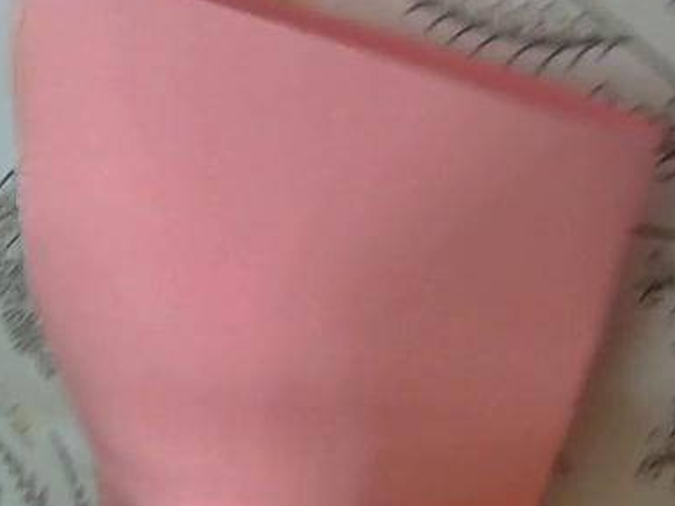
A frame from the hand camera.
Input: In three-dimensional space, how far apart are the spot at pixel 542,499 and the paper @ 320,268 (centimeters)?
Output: The distance is about 4.0 cm.
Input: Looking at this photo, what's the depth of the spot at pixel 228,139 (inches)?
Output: Roughly 3.7 in.
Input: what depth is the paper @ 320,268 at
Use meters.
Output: About 0.089 m.
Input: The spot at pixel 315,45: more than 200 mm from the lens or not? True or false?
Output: false
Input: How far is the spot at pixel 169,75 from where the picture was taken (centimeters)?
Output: It's roughly 9.6 cm from the lens.
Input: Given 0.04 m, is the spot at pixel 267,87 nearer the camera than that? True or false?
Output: false
